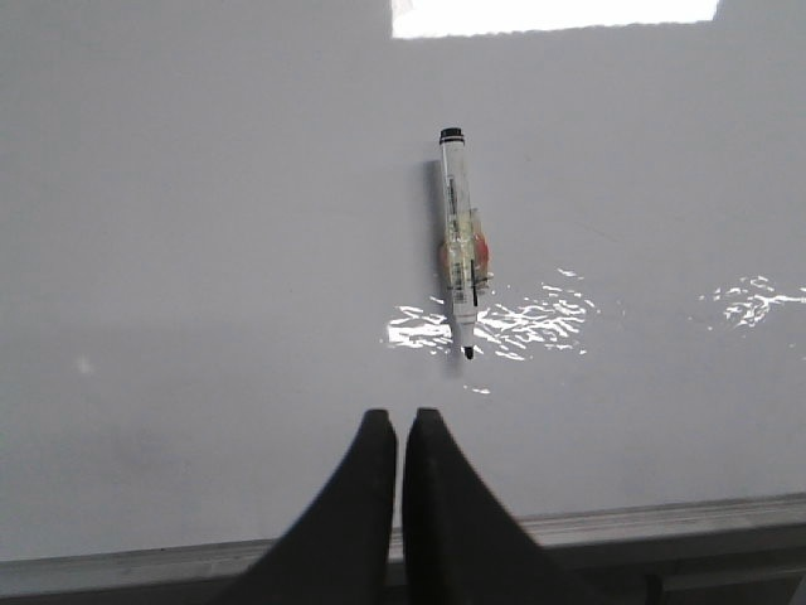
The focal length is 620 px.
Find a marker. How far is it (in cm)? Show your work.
Position in the image: (460, 238)
Endpoints: (453, 127), (466, 356)
Span in the image = √((466 − 453)² + (356 − 127)²) = 229 px
Real span ≈ 13.2 cm
Depth = focal length × real span ÷ span in the image = 620 × 13.2 ÷ 229 = 35.7 cm
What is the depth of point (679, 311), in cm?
39.1
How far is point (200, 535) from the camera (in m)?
0.349
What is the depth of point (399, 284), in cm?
37.5
